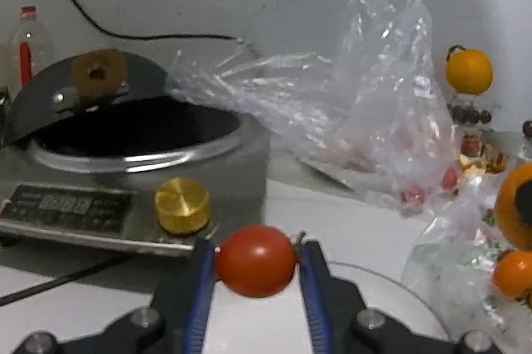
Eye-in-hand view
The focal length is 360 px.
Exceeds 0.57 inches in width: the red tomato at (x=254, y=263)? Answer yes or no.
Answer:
yes
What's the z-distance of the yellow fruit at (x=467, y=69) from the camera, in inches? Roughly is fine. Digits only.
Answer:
22
